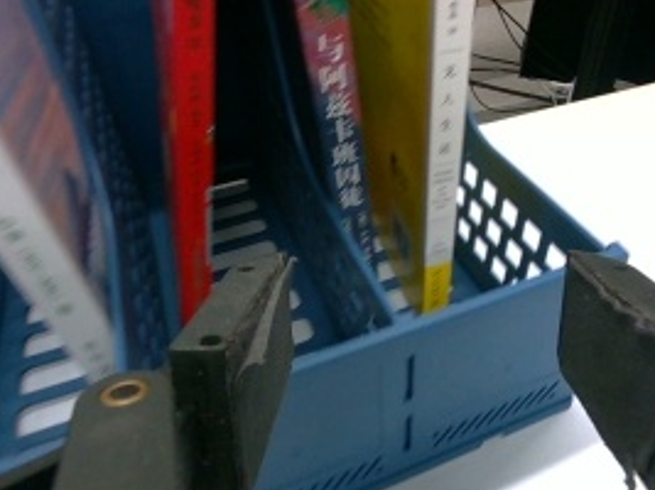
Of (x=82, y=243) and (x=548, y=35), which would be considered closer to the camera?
(x=82, y=243)

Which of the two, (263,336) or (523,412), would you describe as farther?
(523,412)

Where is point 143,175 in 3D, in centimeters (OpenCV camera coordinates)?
(-12.0, -4.6, 36.7)

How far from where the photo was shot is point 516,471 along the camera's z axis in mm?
213

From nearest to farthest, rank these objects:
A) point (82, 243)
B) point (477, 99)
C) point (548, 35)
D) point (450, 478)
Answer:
1. point (82, 243)
2. point (450, 478)
3. point (548, 35)
4. point (477, 99)

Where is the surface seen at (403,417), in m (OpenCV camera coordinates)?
(0.027, 0.062, 0.187)

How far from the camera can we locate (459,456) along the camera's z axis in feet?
0.723

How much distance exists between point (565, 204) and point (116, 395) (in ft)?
1.093

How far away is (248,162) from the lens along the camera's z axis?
39.7 centimetres

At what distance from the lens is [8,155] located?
14.7 centimetres

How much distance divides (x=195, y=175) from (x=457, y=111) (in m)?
0.098

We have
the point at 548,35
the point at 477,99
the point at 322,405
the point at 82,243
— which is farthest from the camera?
the point at 477,99

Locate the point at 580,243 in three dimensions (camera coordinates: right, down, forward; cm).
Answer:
(9.6, -0.1, 19.4)

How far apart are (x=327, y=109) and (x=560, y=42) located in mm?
1560

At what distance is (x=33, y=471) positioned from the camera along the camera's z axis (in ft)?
0.221

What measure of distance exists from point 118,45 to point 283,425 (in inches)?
10.04

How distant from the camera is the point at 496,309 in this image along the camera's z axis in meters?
0.167

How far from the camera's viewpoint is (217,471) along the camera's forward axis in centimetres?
7.4

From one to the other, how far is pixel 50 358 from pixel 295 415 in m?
0.173

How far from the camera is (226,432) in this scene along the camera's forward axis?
7.2 centimetres

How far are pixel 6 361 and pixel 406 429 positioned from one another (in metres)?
0.207

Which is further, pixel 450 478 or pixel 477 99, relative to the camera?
pixel 477 99

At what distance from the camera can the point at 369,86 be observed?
270mm
